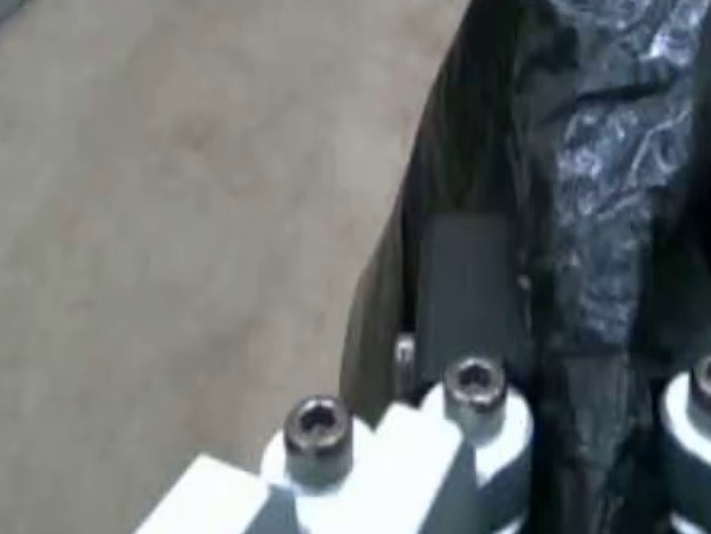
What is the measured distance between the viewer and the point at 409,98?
76.0cm

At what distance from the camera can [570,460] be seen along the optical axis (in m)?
0.085

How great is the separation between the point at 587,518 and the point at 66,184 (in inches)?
24.79

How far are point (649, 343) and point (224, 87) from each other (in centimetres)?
68.1

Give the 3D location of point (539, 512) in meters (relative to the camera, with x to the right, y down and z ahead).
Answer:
(0.021, 0.021, 0.089)

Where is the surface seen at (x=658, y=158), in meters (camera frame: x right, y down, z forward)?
(0.038, -0.010, 0.094)

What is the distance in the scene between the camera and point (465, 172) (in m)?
0.133

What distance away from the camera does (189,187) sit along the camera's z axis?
2.194 ft

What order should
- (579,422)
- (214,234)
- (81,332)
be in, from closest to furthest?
1. (579,422)
2. (81,332)
3. (214,234)

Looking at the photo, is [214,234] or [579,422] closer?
[579,422]

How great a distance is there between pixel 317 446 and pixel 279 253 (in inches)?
22.06

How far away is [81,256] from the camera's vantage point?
621 millimetres

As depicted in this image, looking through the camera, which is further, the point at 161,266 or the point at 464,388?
the point at 161,266

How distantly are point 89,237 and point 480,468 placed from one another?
587 mm

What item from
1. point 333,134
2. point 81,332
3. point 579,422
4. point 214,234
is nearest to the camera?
point 579,422

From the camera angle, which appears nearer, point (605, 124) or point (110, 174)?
point (605, 124)

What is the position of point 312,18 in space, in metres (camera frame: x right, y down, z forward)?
(-0.041, -0.192, 0.815)

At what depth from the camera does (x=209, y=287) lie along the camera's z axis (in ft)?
2.029

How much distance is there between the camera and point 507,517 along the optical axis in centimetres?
8.6

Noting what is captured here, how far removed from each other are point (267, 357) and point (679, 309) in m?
0.510

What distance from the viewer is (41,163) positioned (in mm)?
667

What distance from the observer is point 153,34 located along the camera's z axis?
771mm

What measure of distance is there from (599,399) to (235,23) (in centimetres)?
75.0
